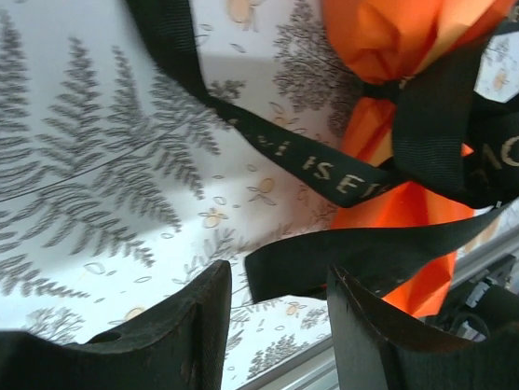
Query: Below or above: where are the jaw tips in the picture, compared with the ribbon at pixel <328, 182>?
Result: below
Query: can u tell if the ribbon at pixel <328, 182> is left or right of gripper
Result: right
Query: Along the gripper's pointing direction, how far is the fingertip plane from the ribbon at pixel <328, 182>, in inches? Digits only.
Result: 1.0
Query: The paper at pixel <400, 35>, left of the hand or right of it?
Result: right
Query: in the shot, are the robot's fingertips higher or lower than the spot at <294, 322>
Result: higher
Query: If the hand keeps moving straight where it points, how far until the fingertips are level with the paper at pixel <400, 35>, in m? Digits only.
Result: 0.060
